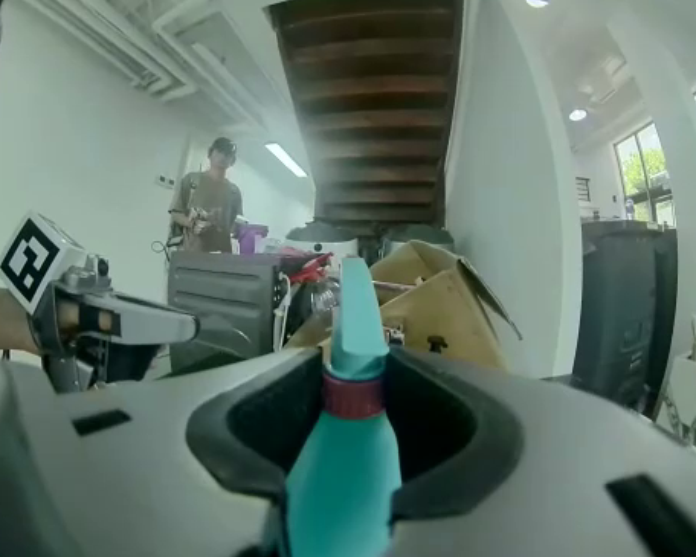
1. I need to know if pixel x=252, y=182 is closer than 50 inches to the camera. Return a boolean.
false
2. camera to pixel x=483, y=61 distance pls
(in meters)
0.920
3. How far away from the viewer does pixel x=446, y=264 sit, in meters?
0.603
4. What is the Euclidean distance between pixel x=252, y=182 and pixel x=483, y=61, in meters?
3.044
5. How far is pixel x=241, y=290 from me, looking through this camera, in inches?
29.4
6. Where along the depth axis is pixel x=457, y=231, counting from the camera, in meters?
1.909
